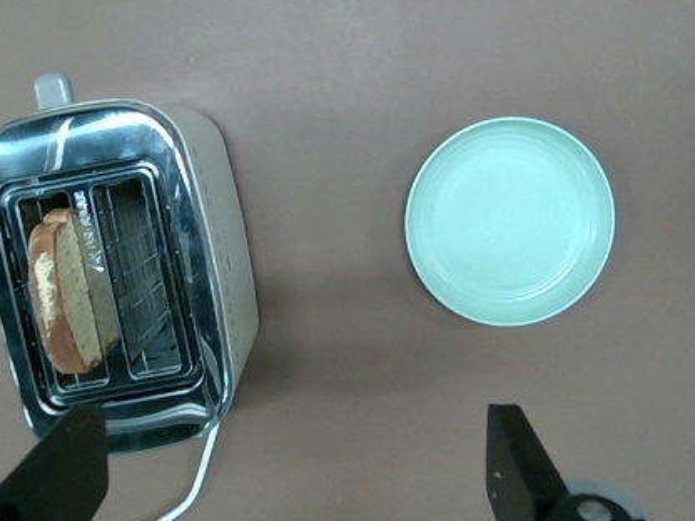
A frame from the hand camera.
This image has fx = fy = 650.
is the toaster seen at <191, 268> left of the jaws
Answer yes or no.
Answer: Yes
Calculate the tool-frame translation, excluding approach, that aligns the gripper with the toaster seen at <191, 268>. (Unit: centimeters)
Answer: Left 9.3 centimeters, then down 2.7 centimeters
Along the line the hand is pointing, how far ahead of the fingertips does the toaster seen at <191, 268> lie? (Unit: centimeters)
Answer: 28.2 centimeters
